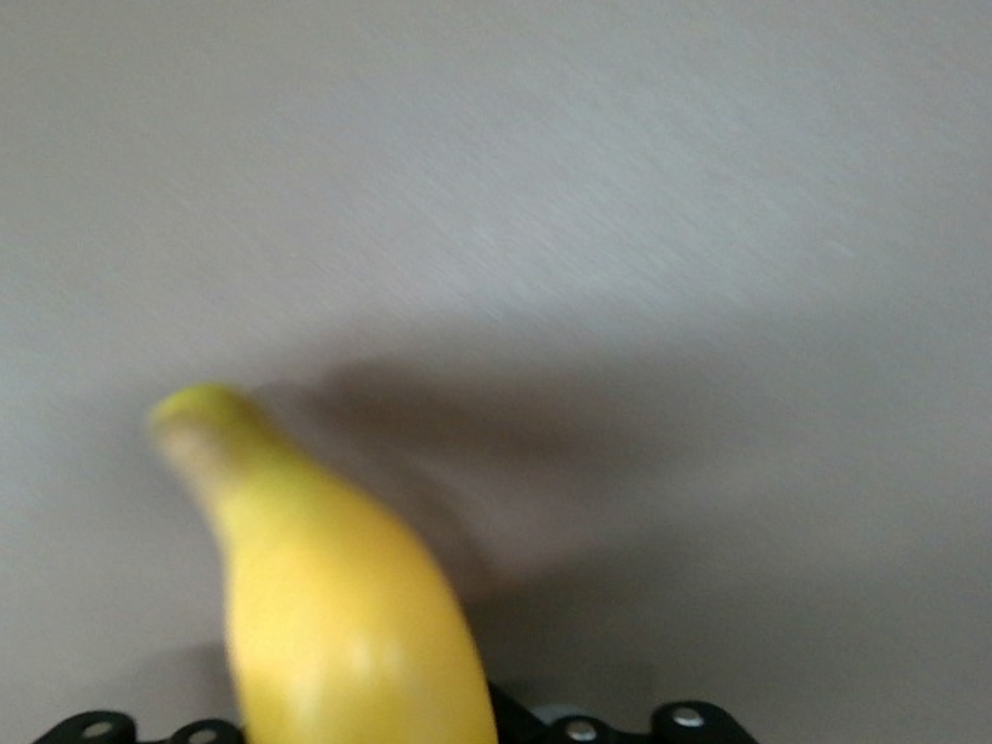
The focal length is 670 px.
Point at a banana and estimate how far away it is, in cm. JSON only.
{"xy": [352, 655], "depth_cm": 9.6}
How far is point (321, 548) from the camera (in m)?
0.104
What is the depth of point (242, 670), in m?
0.106
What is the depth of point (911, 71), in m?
0.119
